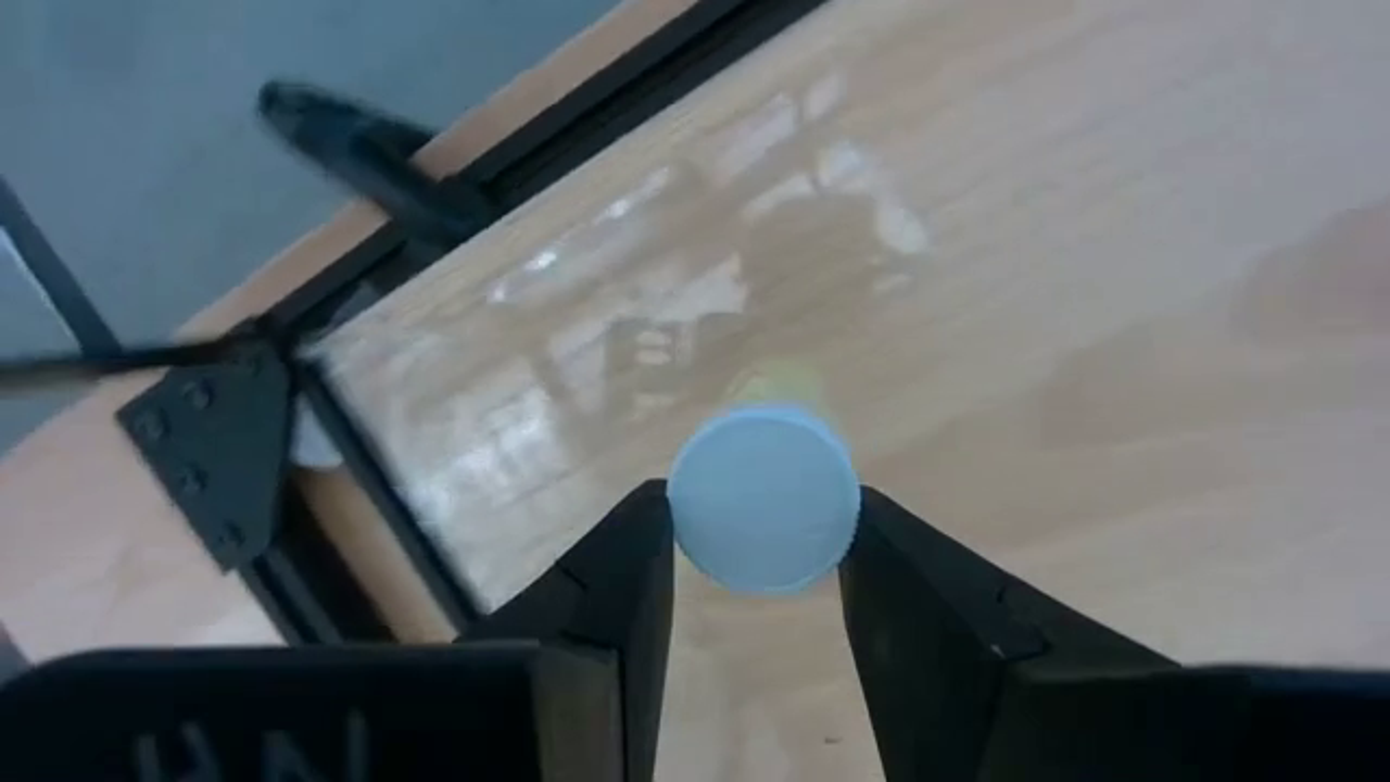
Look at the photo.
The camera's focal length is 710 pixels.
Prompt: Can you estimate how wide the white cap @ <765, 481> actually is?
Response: Looks like 2.5 cm.

